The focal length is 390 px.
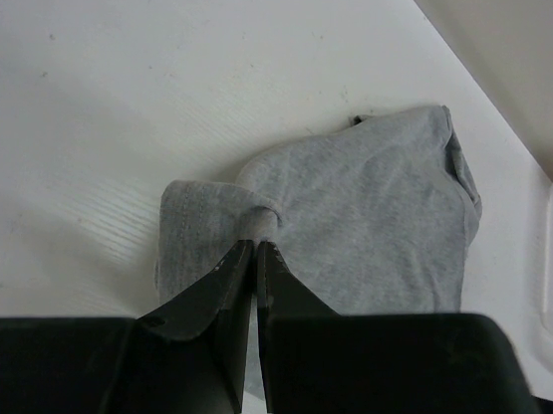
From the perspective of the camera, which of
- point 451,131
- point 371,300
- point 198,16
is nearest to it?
point 198,16

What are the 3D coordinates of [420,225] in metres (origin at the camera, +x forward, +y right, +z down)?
(0.415, 0.153, 0.020)

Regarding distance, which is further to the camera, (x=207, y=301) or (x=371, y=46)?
(x=371, y=46)

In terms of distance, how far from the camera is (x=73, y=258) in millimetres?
217

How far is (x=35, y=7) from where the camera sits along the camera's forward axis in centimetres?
22.0

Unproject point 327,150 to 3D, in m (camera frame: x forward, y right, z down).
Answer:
(0.336, 0.044, -0.048)

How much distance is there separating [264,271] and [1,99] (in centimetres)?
19.0

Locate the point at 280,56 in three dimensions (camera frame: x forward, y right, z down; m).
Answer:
(0.336, 0.003, -0.131)

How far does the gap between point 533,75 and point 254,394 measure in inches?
23.65

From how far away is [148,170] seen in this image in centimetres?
25.0

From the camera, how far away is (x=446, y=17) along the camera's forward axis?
52.9 cm

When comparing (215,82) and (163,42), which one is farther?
(215,82)

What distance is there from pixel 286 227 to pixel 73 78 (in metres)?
0.176

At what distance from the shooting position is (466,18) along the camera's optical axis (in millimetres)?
535

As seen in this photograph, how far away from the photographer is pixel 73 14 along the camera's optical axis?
0.233 metres

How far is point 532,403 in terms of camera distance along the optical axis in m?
0.031

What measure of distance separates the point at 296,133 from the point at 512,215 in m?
0.438

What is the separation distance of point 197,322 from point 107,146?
19.5 centimetres

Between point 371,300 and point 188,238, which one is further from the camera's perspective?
point 371,300

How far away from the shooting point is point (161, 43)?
26.8 centimetres

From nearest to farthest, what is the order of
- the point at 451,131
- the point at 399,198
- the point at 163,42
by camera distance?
the point at 163,42, the point at 399,198, the point at 451,131

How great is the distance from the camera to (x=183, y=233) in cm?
15.3

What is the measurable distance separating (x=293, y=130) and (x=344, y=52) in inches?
4.71
